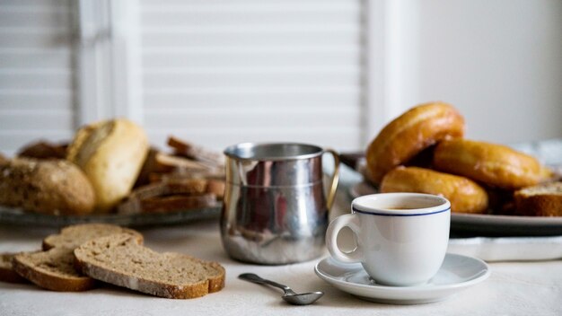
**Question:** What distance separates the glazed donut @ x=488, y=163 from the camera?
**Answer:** 0.863 metres

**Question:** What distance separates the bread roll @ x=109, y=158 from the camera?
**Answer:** 1.013 metres

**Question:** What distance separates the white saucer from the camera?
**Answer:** 0.730 metres

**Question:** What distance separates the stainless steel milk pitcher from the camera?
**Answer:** 0.832 metres

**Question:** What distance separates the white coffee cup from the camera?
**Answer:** 0.740 metres

